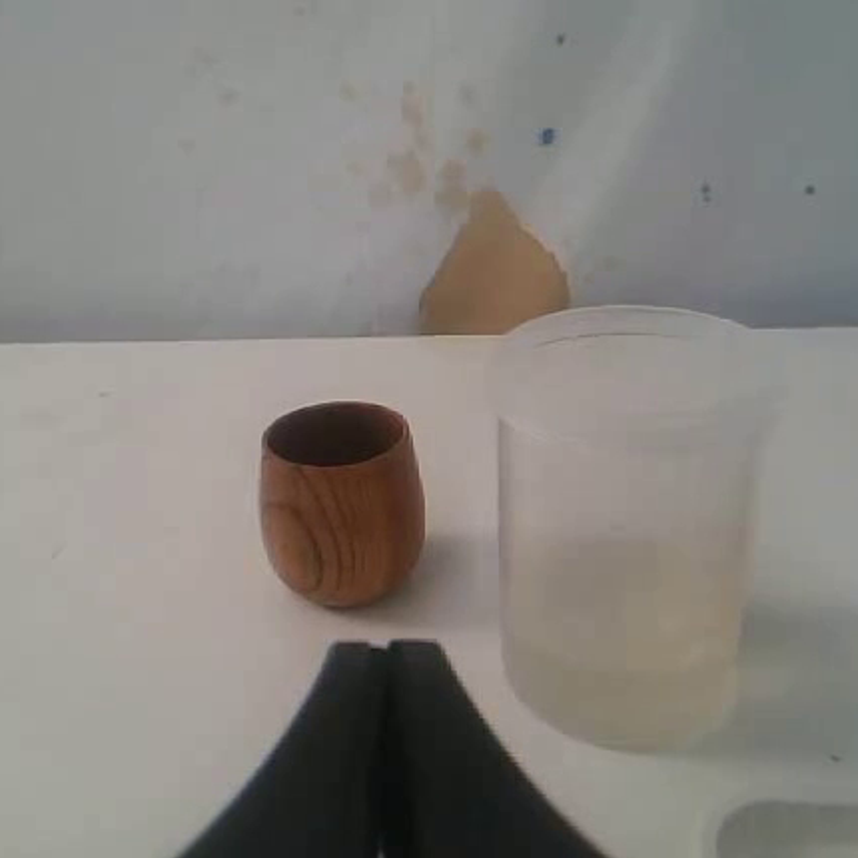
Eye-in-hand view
The frosted unmarked plastic cup at column 625, row 527 — real length?
Approximately 163 mm.
Does the frosted unmarked plastic cup at column 625, row 527 measure less than 34 mm from side to side? Return a boolean.
False
the brown wooden cup at column 342, row 505, width
Approximately 70 mm.
Quick one: the brown wooden cup at column 342, row 505 or the frosted unmarked plastic cup at column 625, row 527, which is farther out from the camera?
The brown wooden cup.
Estimate the real-world distance between the brown wooden cup at column 342, row 505 and the frosted unmarked plastic cup at column 625, row 527.
Approximately 126 mm.
